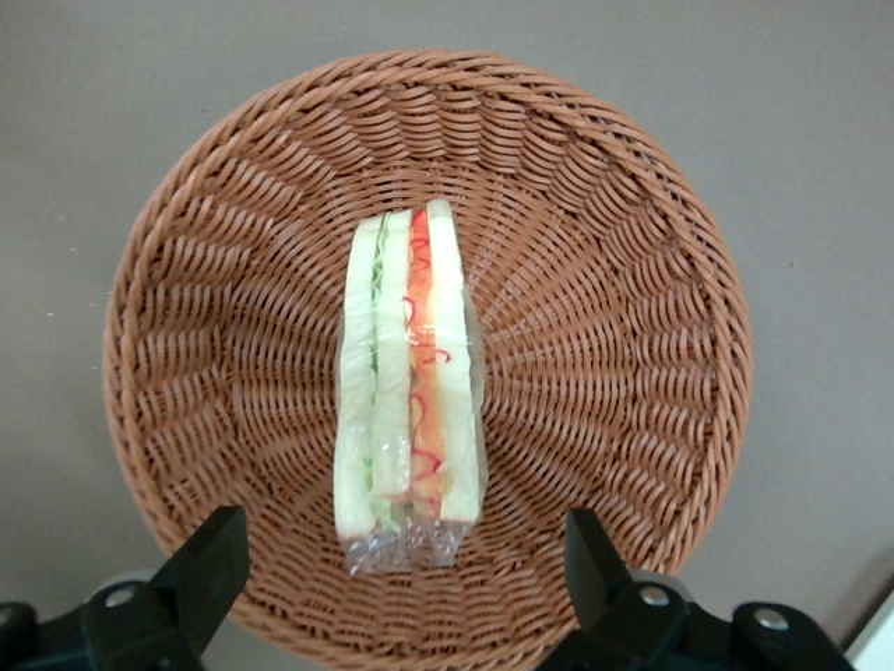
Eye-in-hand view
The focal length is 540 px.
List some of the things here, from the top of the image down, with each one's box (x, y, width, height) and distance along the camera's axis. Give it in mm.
brown wicker basket: [105, 52, 645, 618], 279 mm
wrapped sandwich: [334, 200, 152, 372], 179 mm

